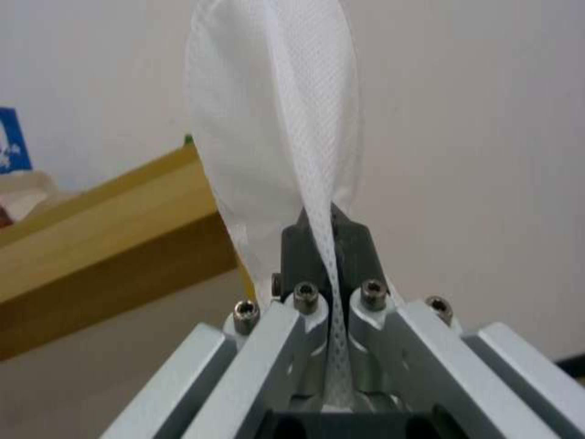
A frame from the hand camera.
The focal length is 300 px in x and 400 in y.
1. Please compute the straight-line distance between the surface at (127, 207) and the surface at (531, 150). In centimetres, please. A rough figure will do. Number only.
108
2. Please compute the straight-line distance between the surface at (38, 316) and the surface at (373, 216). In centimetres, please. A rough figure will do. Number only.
116
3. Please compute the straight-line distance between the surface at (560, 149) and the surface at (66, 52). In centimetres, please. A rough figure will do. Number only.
157
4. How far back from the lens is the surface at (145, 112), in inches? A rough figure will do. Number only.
38
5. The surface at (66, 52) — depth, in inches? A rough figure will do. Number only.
38
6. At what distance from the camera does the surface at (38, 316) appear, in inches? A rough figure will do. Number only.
39
